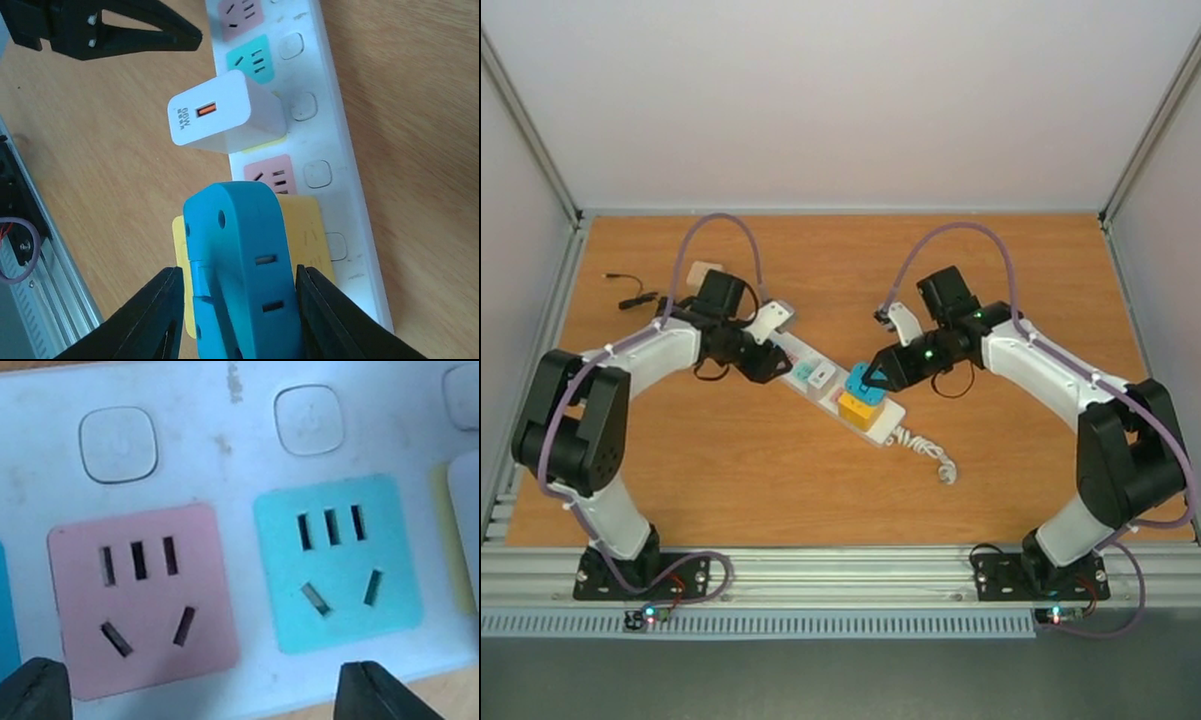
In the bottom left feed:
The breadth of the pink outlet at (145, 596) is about 3.3 cm.
